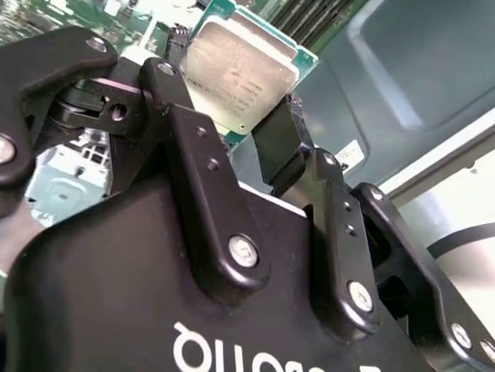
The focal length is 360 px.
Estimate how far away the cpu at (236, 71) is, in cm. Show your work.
Real span ≈ 4.6 cm
Endpoints: (190, 38), (279, 101)
Span in the image = √((279 - 190)² + (101 - 38)²) = 109 px
Depth = focal length × real span / span in the image = 360 × 4.6 / 109 = 15.2 cm
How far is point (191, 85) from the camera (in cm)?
14.8
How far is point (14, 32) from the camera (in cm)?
27.4
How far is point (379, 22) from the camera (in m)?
0.239
